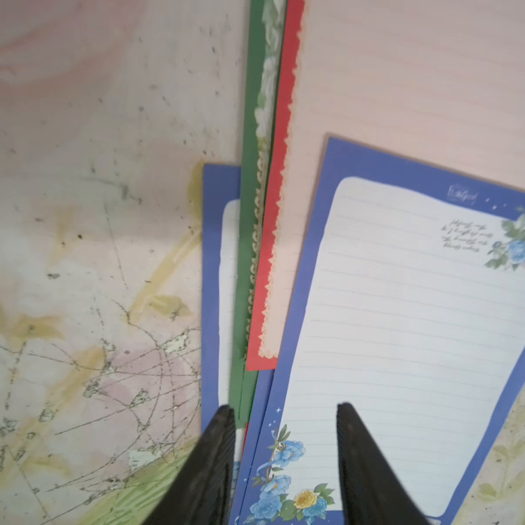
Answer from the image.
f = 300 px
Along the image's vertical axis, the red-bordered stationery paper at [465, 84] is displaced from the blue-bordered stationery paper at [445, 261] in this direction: up.
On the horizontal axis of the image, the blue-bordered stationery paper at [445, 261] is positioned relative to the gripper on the right.
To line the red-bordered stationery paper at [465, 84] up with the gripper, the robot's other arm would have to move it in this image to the left.
